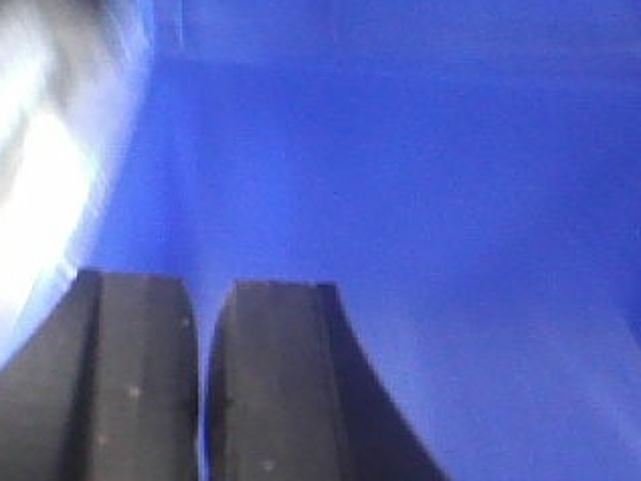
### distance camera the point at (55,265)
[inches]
14.4 in.

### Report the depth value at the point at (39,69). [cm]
105.3 cm.

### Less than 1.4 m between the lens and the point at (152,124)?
Yes.

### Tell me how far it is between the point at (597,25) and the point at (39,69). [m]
0.631 m.

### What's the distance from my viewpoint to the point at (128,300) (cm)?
11.3 cm.

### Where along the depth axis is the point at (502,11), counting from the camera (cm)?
63.2 cm.

